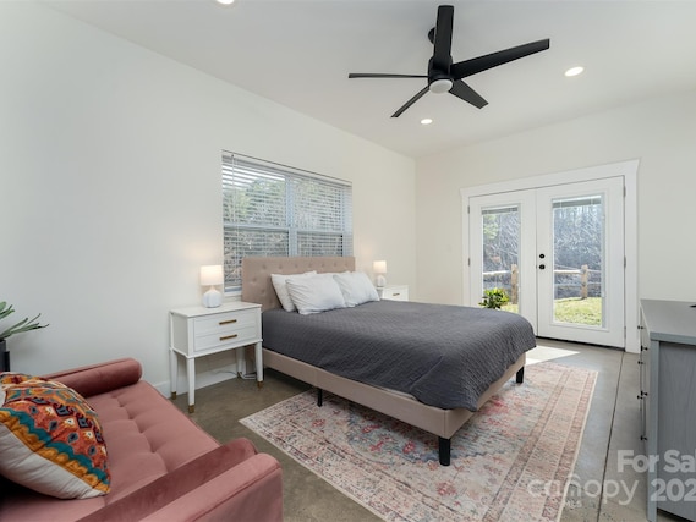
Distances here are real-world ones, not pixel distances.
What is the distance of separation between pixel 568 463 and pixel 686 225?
122 inches

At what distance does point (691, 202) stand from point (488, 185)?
6.75ft

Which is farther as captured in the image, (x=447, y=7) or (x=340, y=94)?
(x=340, y=94)

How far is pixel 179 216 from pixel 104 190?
20.6 inches

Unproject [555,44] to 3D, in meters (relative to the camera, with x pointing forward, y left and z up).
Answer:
(2.41, -1.62, 1.68)

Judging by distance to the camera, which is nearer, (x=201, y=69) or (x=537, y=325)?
(x=201, y=69)

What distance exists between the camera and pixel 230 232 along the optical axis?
10.1ft

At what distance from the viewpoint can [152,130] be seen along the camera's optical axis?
2524mm

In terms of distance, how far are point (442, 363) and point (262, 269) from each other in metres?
2.08

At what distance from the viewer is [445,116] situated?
365cm

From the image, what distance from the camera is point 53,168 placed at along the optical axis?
2095 mm

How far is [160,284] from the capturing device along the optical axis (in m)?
2.57

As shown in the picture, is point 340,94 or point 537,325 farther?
point 537,325

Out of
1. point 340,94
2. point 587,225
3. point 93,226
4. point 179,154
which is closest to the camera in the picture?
point 93,226

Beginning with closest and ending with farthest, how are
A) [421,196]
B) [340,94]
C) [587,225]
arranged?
[340,94] < [587,225] < [421,196]

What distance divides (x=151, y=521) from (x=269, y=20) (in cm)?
269

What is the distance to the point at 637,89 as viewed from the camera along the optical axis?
3.11 m

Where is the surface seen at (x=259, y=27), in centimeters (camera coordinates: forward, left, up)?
(224, 63, 166)

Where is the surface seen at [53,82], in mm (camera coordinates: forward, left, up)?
(2103, 1948, 1180)

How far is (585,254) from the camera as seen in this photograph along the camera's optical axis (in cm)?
381

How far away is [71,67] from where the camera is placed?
85.4 inches

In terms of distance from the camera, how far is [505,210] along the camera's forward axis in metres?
4.40

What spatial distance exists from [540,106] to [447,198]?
69.1 inches
